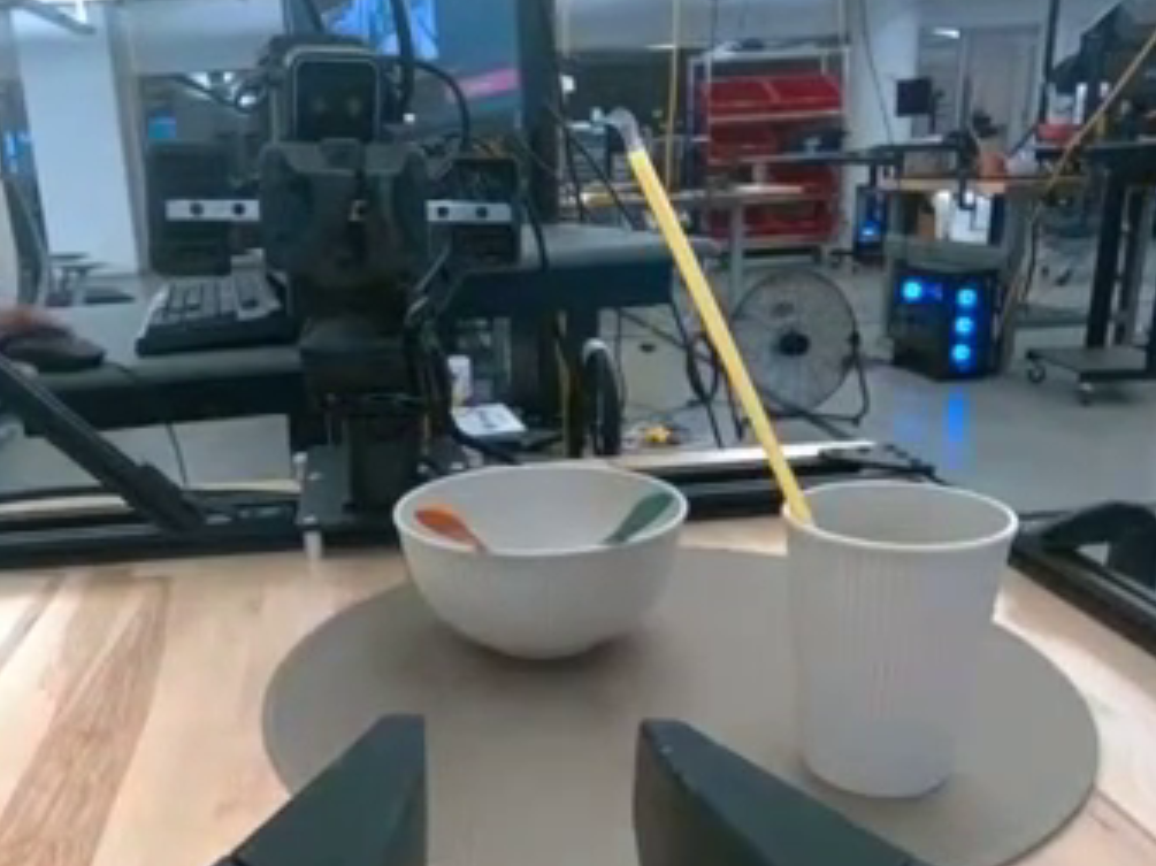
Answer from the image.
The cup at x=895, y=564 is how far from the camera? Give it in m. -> roughly 0.395 m
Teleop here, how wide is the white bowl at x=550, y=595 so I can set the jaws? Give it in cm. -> roughly 12.7 cm
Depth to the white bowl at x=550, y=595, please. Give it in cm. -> roughly 53.1 cm
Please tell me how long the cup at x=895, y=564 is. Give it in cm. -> roughly 12.4 cm
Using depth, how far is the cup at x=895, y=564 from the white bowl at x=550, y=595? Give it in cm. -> roughly 17.3 cm
